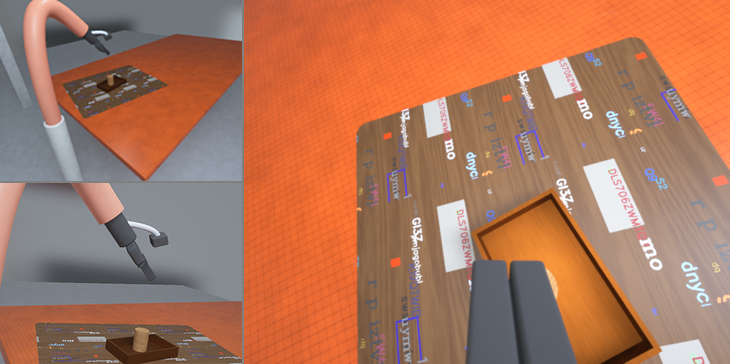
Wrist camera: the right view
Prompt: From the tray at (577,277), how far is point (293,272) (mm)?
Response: Just about 363 mm.

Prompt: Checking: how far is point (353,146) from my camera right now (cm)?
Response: Approximately 38.7 cm.

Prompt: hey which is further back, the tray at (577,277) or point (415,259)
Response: I think point (415,259).

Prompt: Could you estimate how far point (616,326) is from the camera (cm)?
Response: Roughly 23.6 cm.

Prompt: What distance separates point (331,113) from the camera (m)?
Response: It's 0.422 m away.

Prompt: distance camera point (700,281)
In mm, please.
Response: The camera is 238 mm from point (700,281).

